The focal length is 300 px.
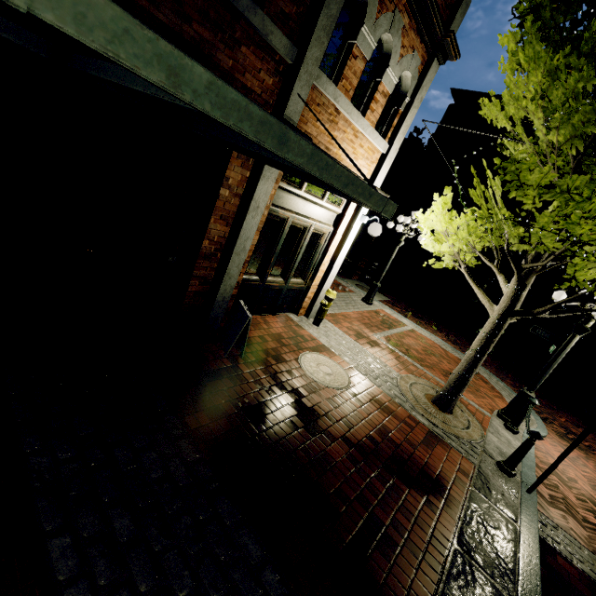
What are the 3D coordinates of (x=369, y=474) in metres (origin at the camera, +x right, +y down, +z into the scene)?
(0.89, 2.19, 3.70)

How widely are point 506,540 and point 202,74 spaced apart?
17.6 ft

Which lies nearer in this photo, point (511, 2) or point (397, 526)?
point (397, 526)

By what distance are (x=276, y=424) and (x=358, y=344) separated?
3.99 metres

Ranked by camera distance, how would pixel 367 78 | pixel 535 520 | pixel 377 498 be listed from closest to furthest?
pixel 377 498
pixel 535 520
pixel 367 78

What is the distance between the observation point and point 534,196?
4.37 metres

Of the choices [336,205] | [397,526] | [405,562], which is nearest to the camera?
[405,562]

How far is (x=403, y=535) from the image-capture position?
315 centimetres

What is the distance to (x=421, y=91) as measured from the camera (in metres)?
5.88

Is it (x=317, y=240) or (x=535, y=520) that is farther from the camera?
(x=317, y=240)

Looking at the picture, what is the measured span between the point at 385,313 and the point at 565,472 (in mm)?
6415

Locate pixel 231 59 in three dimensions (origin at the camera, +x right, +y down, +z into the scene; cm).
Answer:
(-77, -276, 345)

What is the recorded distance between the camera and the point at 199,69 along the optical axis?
3.27 ft

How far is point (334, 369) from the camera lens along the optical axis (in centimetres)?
565

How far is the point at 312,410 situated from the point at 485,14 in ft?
364

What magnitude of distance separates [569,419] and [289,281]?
34.0 feet

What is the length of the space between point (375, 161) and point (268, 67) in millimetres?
3208

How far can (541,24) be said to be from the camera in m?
4.55

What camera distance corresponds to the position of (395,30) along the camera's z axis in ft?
15.6

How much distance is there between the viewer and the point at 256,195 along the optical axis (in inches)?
172

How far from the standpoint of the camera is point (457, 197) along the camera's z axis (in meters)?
24.7

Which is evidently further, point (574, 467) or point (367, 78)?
point (574, 467)

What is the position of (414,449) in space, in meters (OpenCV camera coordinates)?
(1.79, 2.31, 4.56)
